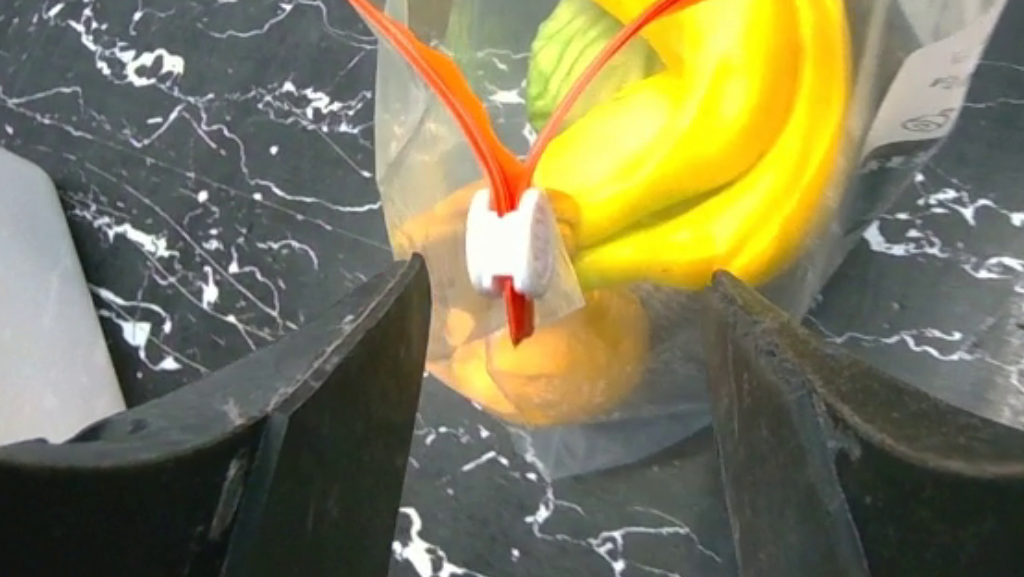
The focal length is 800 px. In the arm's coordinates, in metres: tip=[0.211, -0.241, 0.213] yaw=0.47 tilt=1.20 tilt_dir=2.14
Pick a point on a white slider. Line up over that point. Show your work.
White slider: at (507, 239)
Going straight down, the gripper lands at: (560, 291)
Offset right in the image ~ -0.006 m
Offset up in the image ~ 0.008 m
Image right, in the arm's axes = (cos(yaw), sin(yaw)) = (cos(0.47), sin(0.47)) = (0.892, 0.453)
Image up, in the arm's axes = (-sin(yaw), cos(yaw)) = (-0.453, 0.892)
Move = offset right * image right + offset up * image up = -0.006 * (0.892, 0.453) + 0.008 * (-0.453, 0.892) = (-0.009, 0.004) m
New position = tip + move = (0.211, -0.241) + (-0.009, 0.004) = (0.202, -0.237) m
Length of the move = sqrt((-0.009)**2 + 0.004**2) = 0.010 m
Already lined up (within 0.02 m)? 0.010 < 0.02, so yes
